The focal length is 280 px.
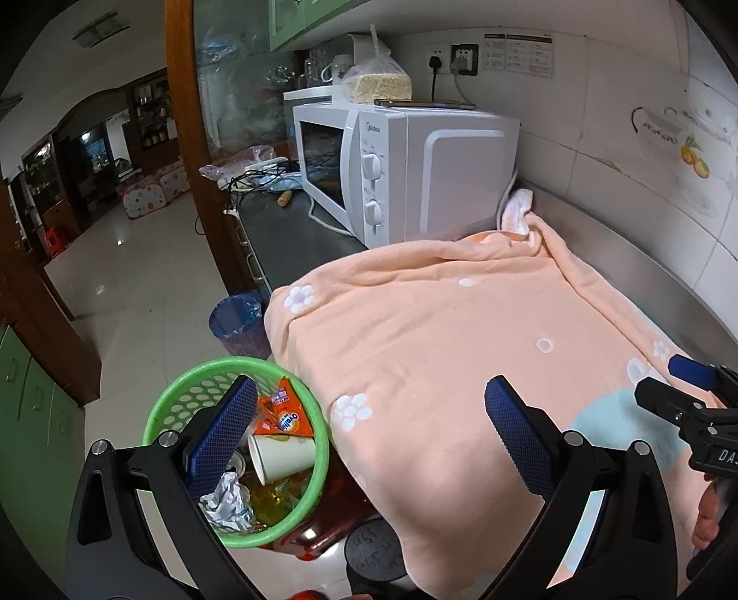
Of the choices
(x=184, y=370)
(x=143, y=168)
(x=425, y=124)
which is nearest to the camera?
(x=425, y=124)

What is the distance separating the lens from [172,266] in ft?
6.00

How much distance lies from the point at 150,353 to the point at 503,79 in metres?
1.88

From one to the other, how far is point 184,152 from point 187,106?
0.17 m

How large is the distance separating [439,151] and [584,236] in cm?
32.8

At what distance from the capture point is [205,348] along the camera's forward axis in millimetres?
1261

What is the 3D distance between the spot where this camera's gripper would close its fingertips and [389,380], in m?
0.19

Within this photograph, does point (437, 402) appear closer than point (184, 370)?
Yes

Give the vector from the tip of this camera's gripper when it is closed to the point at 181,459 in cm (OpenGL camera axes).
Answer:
(-5.6, -1.3, 7.0)

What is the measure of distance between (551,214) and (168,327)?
183.0 centimetres

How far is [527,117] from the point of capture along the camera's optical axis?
428mm

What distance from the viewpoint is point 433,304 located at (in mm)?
395

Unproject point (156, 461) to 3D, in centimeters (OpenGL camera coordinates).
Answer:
(-6.0, -4.5, -5.2)

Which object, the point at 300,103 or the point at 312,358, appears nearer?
the point at 312,358

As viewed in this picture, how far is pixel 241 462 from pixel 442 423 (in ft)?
0.91

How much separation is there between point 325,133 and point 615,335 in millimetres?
639

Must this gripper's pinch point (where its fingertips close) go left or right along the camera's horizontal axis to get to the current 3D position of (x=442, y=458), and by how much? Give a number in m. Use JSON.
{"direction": "right", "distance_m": 0.068}

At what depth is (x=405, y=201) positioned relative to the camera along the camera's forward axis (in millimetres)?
384

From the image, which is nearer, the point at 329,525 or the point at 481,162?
the point at 481,162

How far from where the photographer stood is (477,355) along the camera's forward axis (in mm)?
330

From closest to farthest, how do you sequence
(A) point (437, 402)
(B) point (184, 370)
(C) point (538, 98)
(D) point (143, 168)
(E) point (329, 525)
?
(A) point (437, 402) < (C) point (538, 98) < (E) point (329, 525) < (B) point (184, 370) < (D) point (143, 168)

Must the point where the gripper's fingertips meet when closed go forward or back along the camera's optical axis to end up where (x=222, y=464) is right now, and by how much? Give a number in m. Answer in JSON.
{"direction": "back", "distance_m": 0.056}

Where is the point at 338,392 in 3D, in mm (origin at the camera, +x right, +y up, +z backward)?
(-37, -103, -300)

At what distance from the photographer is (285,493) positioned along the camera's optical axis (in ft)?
1.01

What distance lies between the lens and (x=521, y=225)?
497mm

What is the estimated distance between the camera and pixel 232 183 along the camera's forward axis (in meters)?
0.73

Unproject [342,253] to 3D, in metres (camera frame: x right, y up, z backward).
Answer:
(-0.052, 0.081, -0.507)
